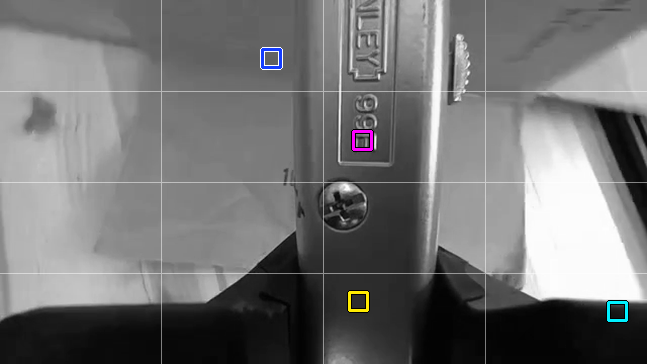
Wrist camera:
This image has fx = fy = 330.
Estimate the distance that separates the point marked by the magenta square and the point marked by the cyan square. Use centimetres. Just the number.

4.4

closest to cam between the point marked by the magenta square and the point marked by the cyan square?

point marked by the cyan square

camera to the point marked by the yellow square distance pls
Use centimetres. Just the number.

6.8

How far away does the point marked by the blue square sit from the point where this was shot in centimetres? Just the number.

23.0

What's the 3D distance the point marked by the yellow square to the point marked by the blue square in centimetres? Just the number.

20.3

